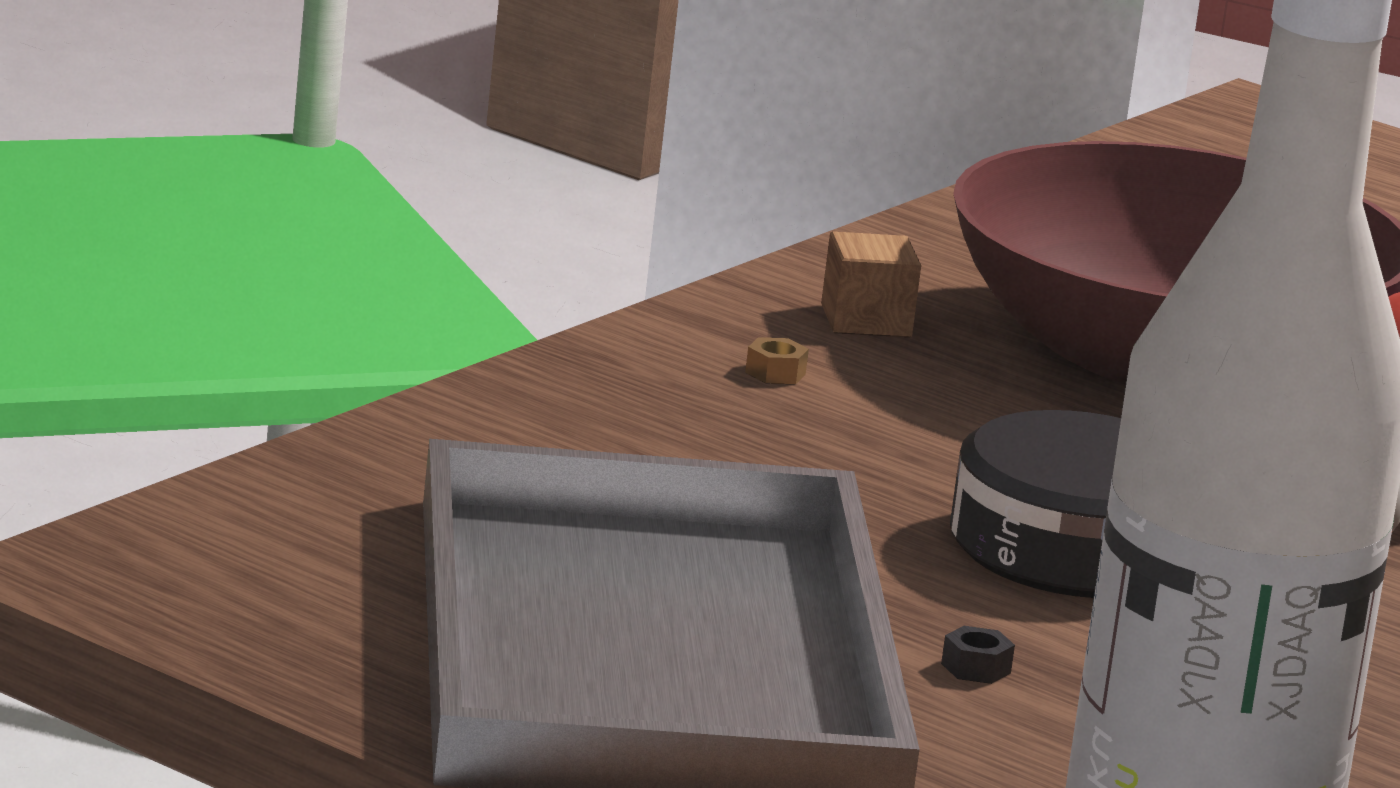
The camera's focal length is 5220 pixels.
Question: open gripper how much for the cube in m? Return JSON.
Answer: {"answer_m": 0.03}

Question: Along the viewing direction, how far away is the nut at (977, 654) in m? Return JSON.
Answer: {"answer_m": 1.63}

Question: Distance of the cube from the lens in m? Return JSON.
Answer: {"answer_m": 1.91}

